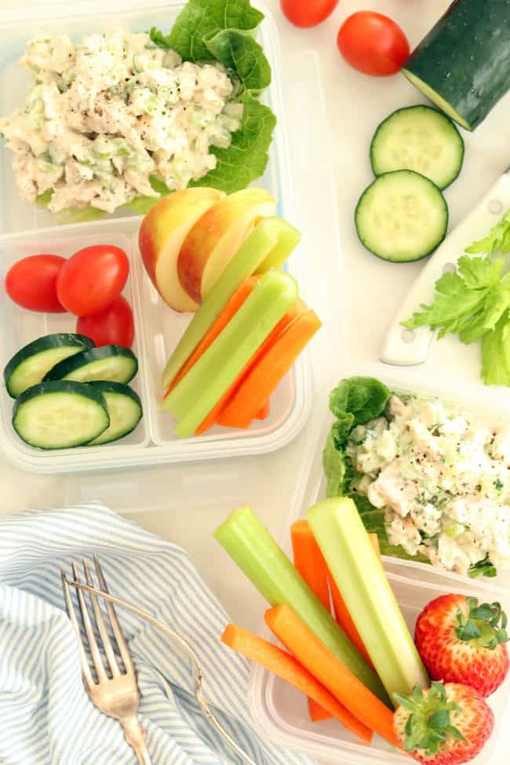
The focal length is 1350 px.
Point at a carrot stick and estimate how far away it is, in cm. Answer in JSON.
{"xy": [314, 581], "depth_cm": 59.4}
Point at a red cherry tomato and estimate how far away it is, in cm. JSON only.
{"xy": [92, 278], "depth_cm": 61.5}
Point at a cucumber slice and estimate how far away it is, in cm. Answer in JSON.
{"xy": [60, 415], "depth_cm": 60.7}
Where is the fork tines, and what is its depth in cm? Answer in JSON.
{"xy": [96, 629], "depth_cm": 62.3}
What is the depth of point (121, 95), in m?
0.620
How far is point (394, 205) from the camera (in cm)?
63.7
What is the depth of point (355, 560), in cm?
55.9
